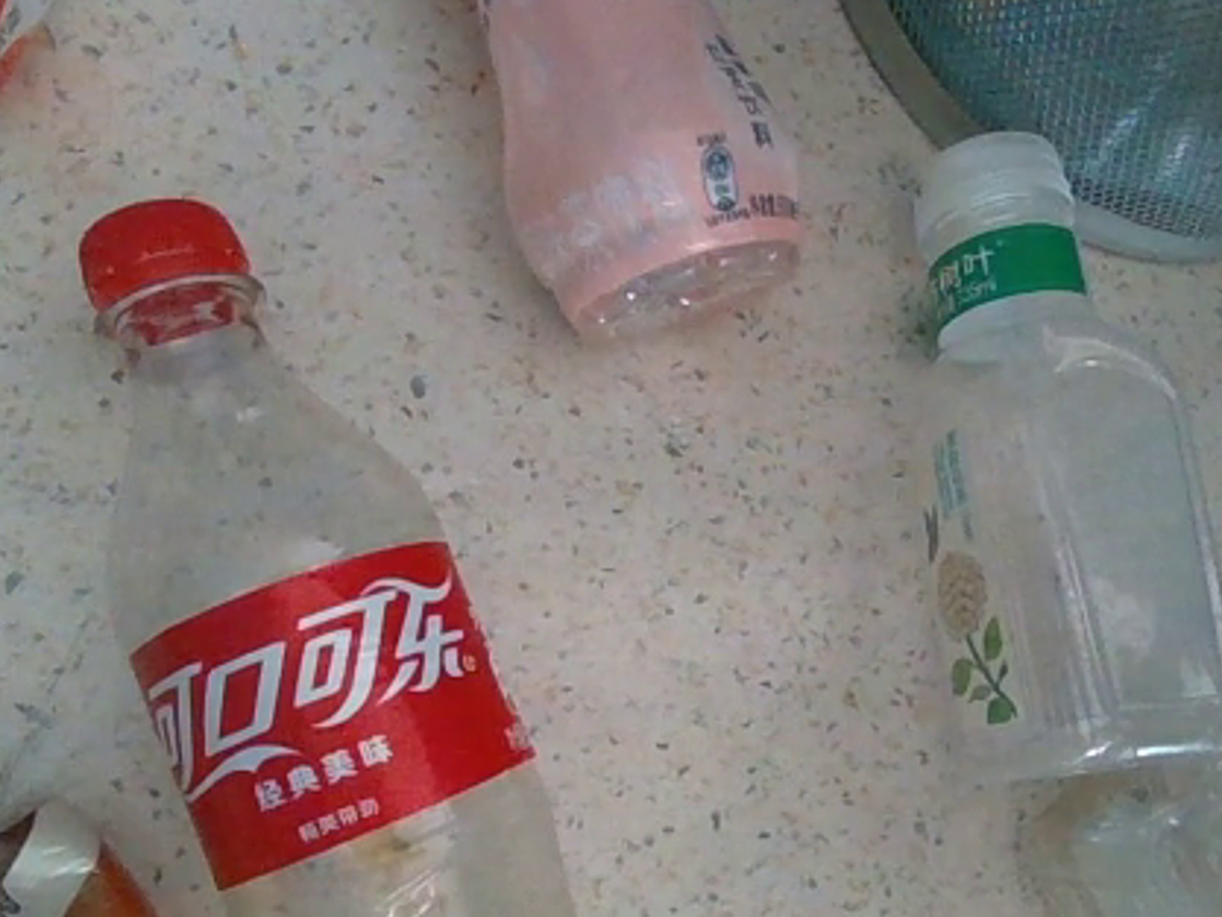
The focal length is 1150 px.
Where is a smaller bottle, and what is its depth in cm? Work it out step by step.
Pixel: (649, 156)
Endpoints: (505, 117), (740, 55)
Apparent span = √((740 - 505)² + (117 - 55)²) = 243 px
Physical span ≈ 5.4 cm
Depth = focal length · physical span / apparent span = 1150 · 5.4 / 243 = 25.6 cm
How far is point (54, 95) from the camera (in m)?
0.255
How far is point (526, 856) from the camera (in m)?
0.209
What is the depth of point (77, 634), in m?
0.236
